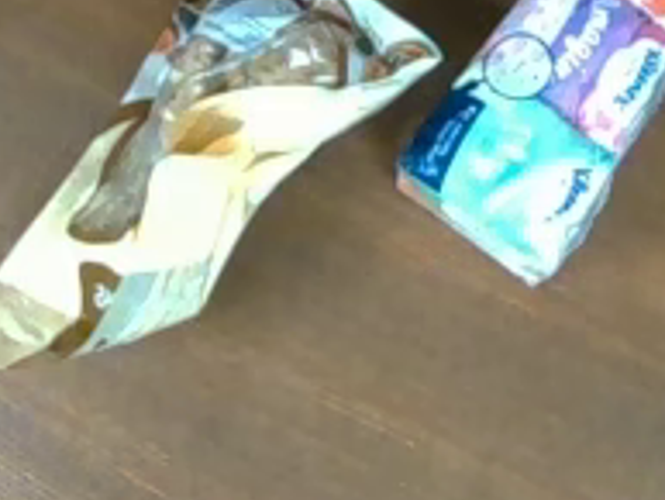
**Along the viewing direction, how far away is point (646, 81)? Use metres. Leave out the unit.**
0.418

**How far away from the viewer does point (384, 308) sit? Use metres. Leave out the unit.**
0.471

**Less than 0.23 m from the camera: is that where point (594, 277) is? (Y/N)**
N

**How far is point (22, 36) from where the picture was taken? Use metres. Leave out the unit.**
0.489

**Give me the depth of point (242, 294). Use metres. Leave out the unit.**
0.474

